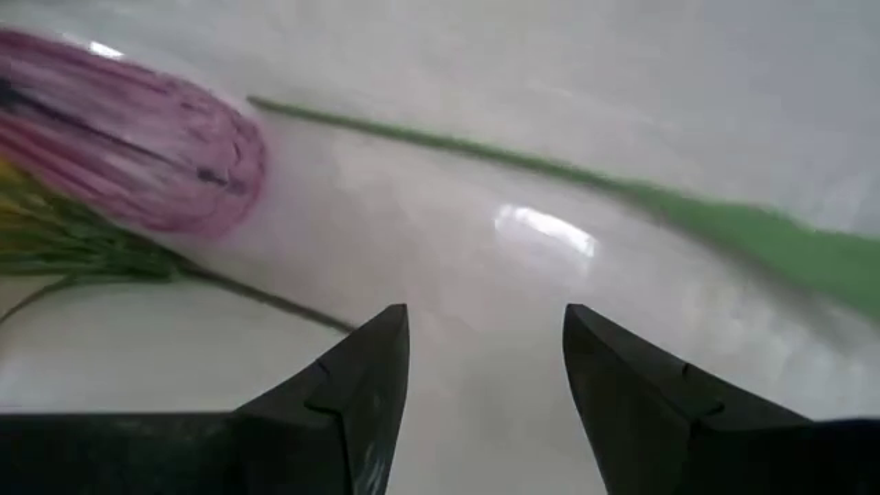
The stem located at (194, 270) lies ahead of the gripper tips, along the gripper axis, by 4.0 in.
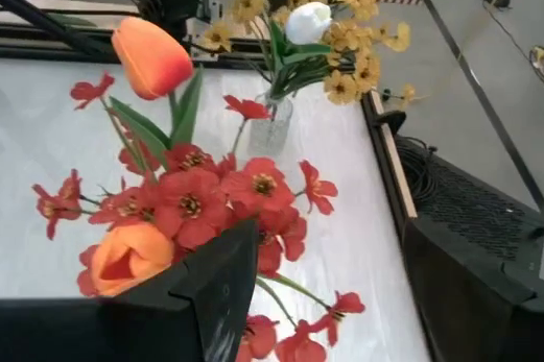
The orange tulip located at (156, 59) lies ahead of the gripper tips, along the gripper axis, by 3.6 in.
